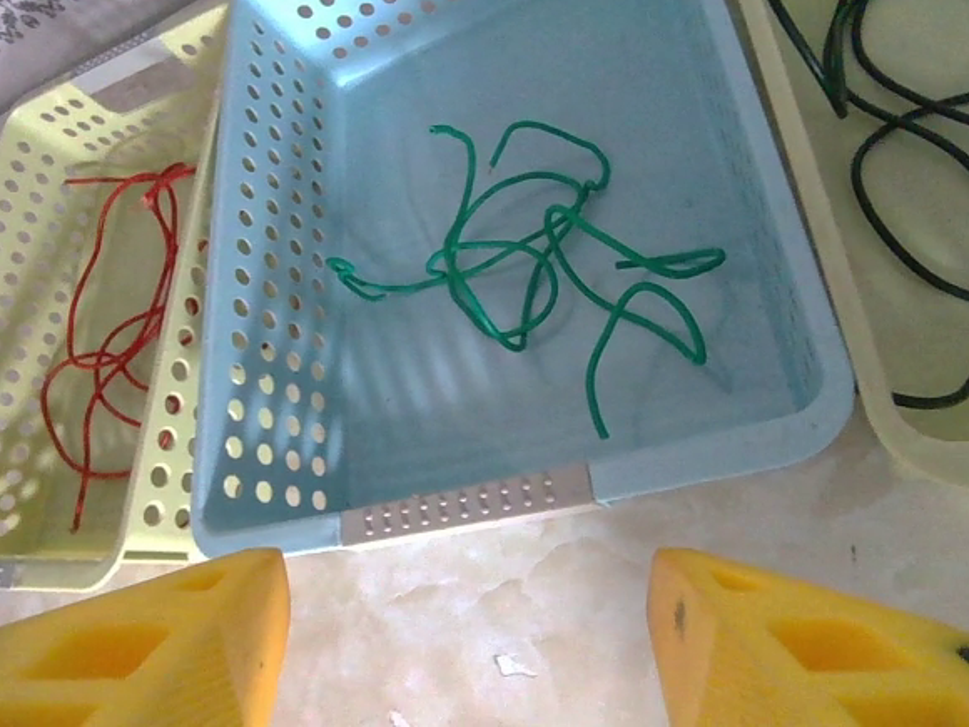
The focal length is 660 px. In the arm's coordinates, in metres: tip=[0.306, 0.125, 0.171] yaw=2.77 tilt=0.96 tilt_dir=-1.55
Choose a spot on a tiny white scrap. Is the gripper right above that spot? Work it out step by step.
Tiny white scrap: at (513, 662)
Going straight down, the gripper lands at: (692, 601)
Offset right in the image ~ -0.068 m
Offset up in the image ~ -0.020 m
Image right, in the arm's axes = (cos(yaw), sin(yaw)) = (cos(2.77), sin(2.77)) = (-0.932, 0.363)
Image up, in the arm's axes = (-sin(yaw), cos(yaw)) = (-0.363, -0.932)
Move = offset right * image right + offset up * image up = -0.068 * (-0.932, 0.363) + (-0.020) * (-0.363, -0.932) = (0.071, -0.006) m
Goal = tip + move = (0.306, 0.125) + (0.071, -0.006) = (0.377, 0.119) m
Length of the move = sqrt(0.071**2 + (-0.006)**2) = 0.071 m
Lined up (within 0.02 m)? 0.071 >= 0.02, so no
